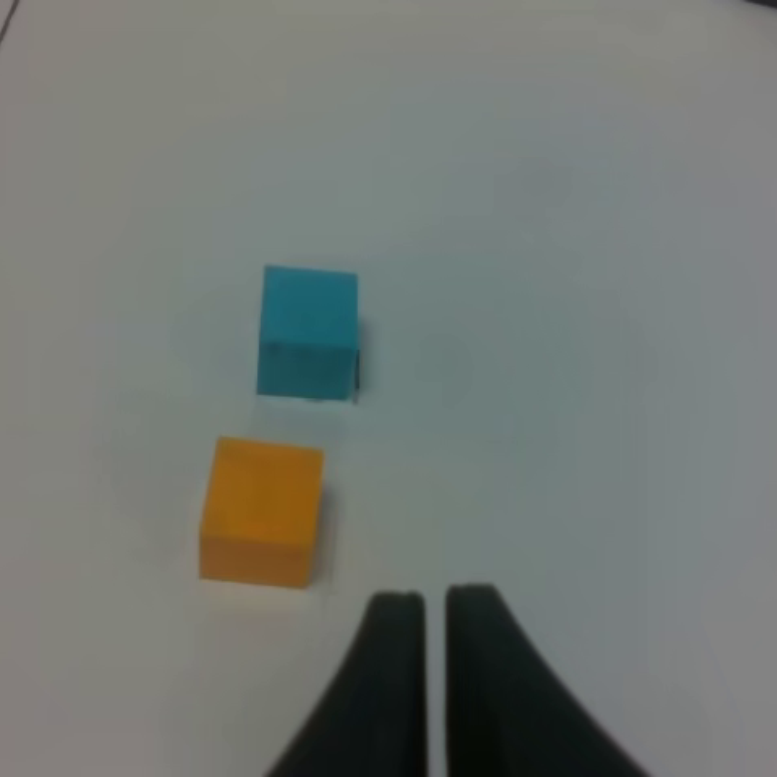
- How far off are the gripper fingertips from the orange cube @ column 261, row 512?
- The gap is 235 mm.
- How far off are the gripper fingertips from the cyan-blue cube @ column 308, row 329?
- The gap is 284 mm.
